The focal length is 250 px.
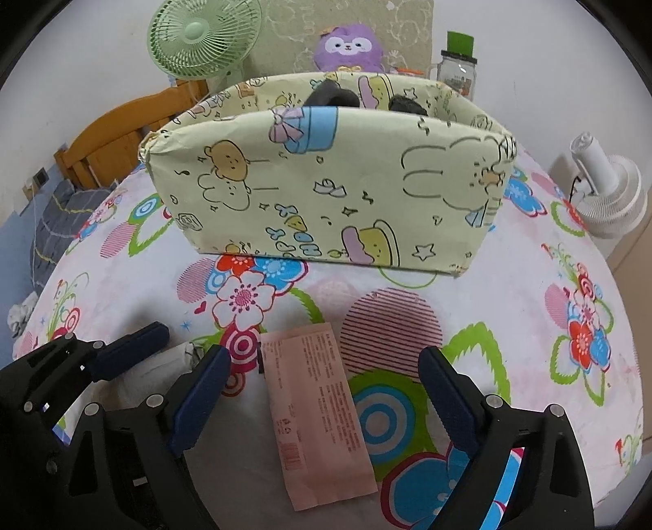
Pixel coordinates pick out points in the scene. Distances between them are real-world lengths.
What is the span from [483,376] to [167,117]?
0.854 meters

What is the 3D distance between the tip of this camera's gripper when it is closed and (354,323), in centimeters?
2.2

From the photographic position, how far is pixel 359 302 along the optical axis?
0.146m

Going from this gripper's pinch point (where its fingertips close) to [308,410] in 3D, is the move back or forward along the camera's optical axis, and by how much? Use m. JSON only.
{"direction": "back", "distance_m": 0.027}

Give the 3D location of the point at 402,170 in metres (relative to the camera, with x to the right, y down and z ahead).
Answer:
(0.033, -0.046, 0.095)

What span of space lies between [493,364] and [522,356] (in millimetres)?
25

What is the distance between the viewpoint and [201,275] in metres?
0.167

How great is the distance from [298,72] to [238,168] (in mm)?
554

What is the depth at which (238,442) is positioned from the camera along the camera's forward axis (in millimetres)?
102

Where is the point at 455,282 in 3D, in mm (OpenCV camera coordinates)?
(87, 2, 149)

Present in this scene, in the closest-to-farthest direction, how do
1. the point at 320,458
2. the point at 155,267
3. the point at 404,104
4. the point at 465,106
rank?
the point at 320,458, the point at 465,106, the point at 404,104, the point at 155,267

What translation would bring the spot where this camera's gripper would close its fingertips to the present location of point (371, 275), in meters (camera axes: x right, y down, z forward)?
(0.028, -0.039, 0.027)

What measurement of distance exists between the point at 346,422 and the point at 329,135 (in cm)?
12.1

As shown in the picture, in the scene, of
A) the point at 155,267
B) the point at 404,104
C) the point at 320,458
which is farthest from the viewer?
the point at 155,267

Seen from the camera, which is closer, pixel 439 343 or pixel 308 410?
pixel 308 410

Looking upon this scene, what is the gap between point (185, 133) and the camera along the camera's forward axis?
91 millimetres

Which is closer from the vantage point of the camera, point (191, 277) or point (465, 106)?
point (465, 106)

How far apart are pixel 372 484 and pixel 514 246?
0.650ft

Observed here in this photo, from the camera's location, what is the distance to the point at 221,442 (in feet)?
0.331

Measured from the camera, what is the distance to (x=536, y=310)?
129 mm

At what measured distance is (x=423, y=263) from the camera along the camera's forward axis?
142 millimetres

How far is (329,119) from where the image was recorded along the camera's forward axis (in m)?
0.083

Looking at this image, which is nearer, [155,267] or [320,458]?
[320,458]

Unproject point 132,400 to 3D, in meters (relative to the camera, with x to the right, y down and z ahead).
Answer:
(-0.116, 0.073, 0.105)

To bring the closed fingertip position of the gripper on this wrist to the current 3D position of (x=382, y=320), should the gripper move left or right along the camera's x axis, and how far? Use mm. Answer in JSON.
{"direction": "right", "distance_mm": 31}

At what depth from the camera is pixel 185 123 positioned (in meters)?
0.127

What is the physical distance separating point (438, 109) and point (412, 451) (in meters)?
0.244
